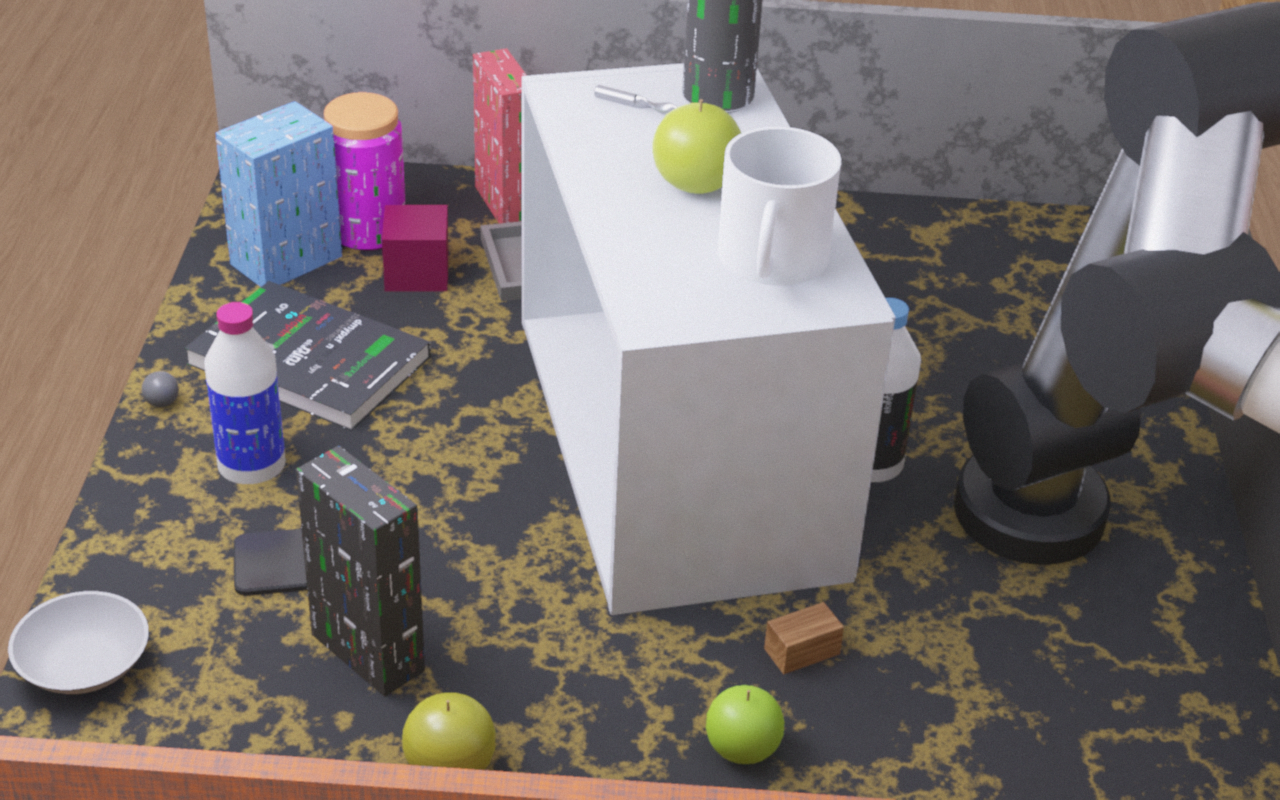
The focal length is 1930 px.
- Is the block located at (803,638) less than 1 metre away from where the picture was taken?
- No.
- what is distance between the jar located at (366,165) and the block located at (803,638)
- About 0.72 metres.
- In the actual world, the spot at (180,243) is how far from the book located at (326,354)?
- About 1.63 metres.
- Which is the more faraway one, the jar located at (366,165) or the spot at (180,243)?
- The spot at (180,243).
- Which has more distance from the camera: the spot at (736,171) or the spot at (512,74)?
- The spot at (512,74).
- By what amount is the book located at (326,354) deeper than the spot at (765,466)?
- About 0.30 metres.
- Compute the depth of the spot at (62,22) in camera coordinates.
- About 4.00 metres.
